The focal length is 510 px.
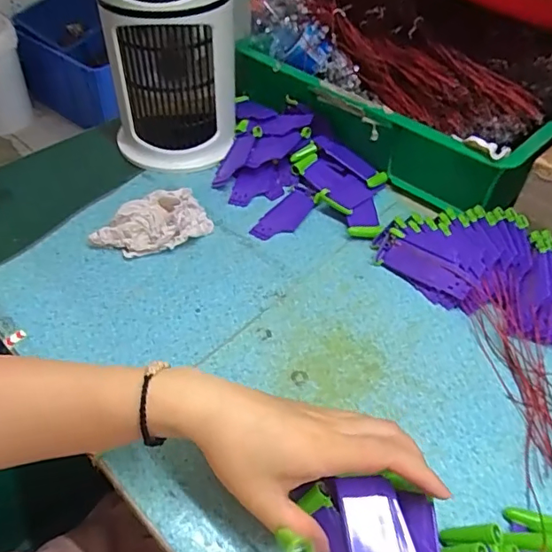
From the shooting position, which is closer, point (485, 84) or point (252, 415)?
point (252, 415)

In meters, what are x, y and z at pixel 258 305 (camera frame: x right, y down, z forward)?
(-0.016, 0.026, 0.453)

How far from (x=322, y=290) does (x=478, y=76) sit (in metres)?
0.287

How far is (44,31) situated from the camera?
1938mm

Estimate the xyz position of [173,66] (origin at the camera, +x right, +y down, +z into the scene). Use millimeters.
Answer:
(-112, -226, 555)

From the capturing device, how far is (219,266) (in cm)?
48.7

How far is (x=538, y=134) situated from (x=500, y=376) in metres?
0.253

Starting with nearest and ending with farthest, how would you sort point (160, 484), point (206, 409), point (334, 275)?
1. point (206, 409)
2. point (160, 484)
3. point (334, 275)

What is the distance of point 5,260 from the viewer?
47.9 cm

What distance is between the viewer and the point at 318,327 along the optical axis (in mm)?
441

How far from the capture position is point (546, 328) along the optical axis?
427 mm

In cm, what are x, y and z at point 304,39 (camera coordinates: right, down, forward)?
(3.2, -27.5, 61.0)

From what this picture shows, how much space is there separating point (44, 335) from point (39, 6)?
1973 millimetres

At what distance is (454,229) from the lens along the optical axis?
491 mm

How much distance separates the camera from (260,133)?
0.600 metres

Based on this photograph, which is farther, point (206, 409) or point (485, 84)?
point (485, 84)

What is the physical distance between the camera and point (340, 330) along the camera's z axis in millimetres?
439

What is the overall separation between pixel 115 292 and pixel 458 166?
37.4cm

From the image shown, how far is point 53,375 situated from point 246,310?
0.600 feet

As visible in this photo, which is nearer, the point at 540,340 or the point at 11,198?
the point at 540,340

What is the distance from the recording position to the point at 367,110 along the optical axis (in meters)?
0.547

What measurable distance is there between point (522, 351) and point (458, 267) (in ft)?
0.289

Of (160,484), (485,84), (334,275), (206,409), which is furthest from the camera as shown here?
(485,84)
